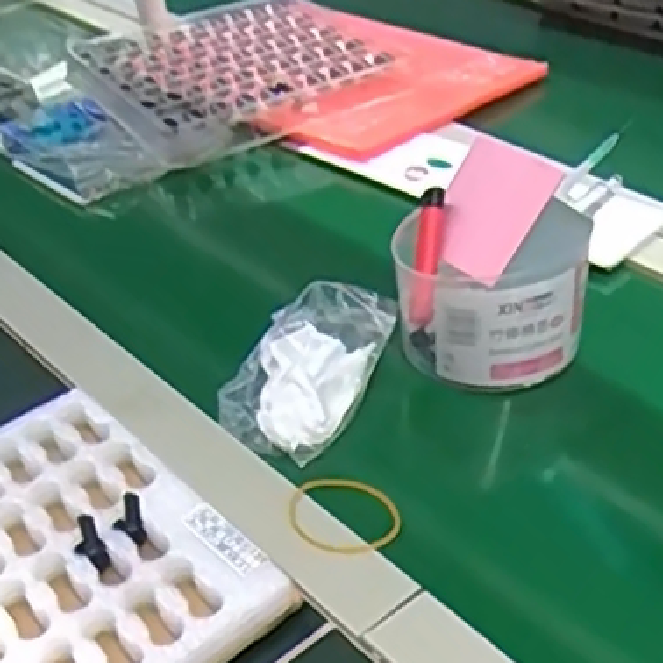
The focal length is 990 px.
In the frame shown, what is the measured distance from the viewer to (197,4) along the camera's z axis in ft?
3.35

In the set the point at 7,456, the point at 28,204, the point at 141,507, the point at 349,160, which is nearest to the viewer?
the point at 141,507

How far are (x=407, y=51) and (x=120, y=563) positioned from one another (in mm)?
594

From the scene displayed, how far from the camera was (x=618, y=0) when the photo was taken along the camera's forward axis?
1.00 metres

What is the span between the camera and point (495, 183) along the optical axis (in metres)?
0.56

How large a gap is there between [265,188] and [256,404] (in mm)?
346

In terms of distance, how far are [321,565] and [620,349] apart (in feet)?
1.02

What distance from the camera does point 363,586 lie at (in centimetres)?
45.2

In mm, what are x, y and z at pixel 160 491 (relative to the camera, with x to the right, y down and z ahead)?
(-83, 78, 481)

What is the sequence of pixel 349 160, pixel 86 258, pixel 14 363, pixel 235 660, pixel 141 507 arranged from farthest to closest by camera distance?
1. pixel 86 258
2. pixel 349 160
3. pixel 14 363
4. pixel 141 507
5. pixel 235 660

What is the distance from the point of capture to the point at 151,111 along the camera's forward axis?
32.44 inches

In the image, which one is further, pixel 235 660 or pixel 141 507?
pixel 141 507

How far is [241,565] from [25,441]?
0.15m

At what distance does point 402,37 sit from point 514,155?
0.41m

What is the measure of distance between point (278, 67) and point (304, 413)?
1.436 feet

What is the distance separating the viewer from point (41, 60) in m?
1.22

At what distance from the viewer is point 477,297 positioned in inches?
21.41

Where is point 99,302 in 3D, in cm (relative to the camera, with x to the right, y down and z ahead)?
(-28.8, -3.5, 124.5)

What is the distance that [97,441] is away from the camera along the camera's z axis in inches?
20.12

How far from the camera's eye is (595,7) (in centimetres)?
102.8

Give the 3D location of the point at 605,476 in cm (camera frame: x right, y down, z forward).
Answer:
(21.1, 11.1, 75.2)

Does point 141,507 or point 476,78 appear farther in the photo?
point 476,78

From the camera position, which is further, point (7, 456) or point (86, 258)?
point (86, 258)
